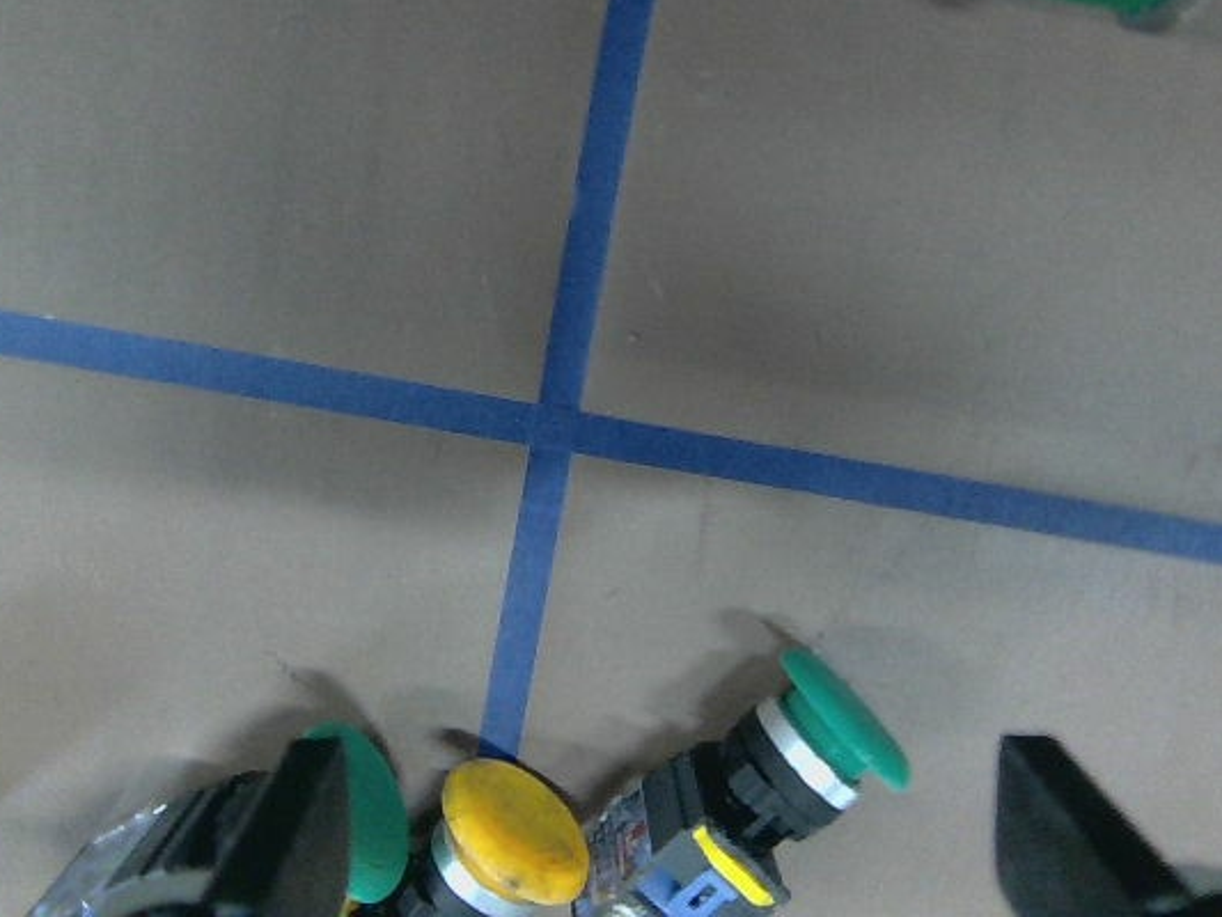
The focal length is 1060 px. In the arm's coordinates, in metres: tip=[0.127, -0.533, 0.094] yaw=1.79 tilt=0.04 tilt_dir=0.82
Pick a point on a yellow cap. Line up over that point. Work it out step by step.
Yellow cap: at (512, 835)
Going straight down, the gripper lands at: (637, 555)
Offset right in the image ≈ -0.030 m
Offset up in the image ≈ -0.055 m
Image right, in the arm's axes = (cos(yaw), sin(yaw)) = (cos(1.79), sin(1.79)) = (-0.217, 0.976)
Image up, in the arm's axes = (-sin(yaw), cos(yaw)) = (-0.976, -0.217)
Move = offset right * image right + offset up * image up = -0.030 * (-0.217, 0.976) + (-0.055) * (-0.976, -0.217) = (0.060, -0.017) m
New position = tip + move = (0.127, -0.533) + (0.060, -0.017) = (0.187, -0.550) m
Distance to move = sqrt(0.060^2 + (-0.017)^2) = 0.062 m
Lined up before moving (within 0.02 m)? 0.062 >= 0.02, so no
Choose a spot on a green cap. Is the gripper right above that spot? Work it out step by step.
Green cap: at (849, 718)
Going straight down, the gripper lands at: (637, 555)
Offset right in the image ≈ 0.044 m
Offset up in the image ≈ -0.028 m
Image right, in the arm's axes = (cos(yaw), sin(yaw)) = (cos(1.79), sin(1.79)) = (-0.217, 0.976)
Image up, in the arm's axes = (-sin(yaw), cos(yaw)) = (-0.976, -0.217)
Move = offset right * image right + offset up * image up = 0.044 * (-0.217, 0.976) + (-0.028) * (-0.976, -0.217) = (0.018, 0.049) m
New position = tip + move = (0.127, -0.533) + (0.018, 0.049) = (0.145, -0.484) m
Distance to move = sqrt(0.018^2 + 0.049^2) = 0.052 m
Lined up (within 0.02 m)? 0.052 >= 0.02, so no
